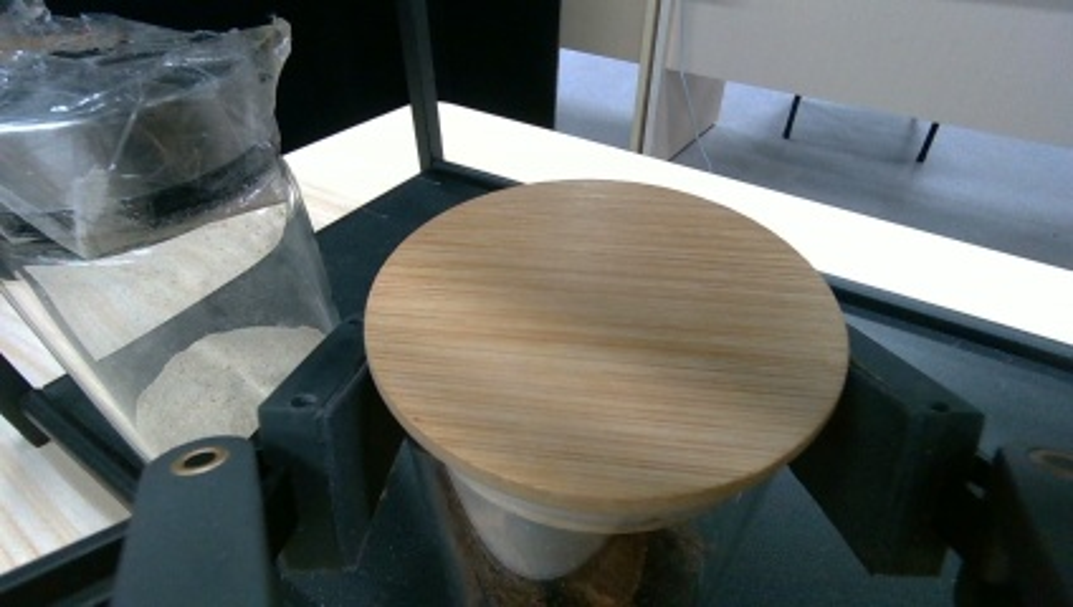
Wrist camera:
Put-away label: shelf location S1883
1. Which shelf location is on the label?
S1883
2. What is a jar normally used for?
Storing food or other things
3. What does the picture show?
A robot gripper is around a clear container with a round wooden top, next to another clear container partly wrapped in plastic.
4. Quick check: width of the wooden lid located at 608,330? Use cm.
5.4 cm
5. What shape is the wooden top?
Round
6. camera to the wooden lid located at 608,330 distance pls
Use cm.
7.4 cm
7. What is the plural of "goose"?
Geese
